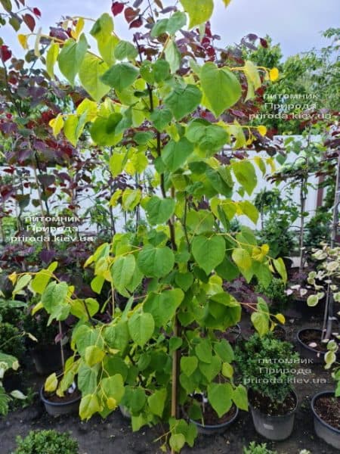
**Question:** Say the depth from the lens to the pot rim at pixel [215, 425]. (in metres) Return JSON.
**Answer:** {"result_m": 2.32}

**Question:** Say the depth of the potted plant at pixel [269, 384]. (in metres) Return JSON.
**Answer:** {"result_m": 2.26}

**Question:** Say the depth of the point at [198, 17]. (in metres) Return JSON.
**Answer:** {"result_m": 1.16}

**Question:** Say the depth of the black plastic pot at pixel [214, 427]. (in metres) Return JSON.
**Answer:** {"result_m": 2.31}

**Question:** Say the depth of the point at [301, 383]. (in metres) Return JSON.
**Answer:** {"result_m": 2.76}

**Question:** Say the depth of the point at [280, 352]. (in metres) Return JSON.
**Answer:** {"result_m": 2.31}

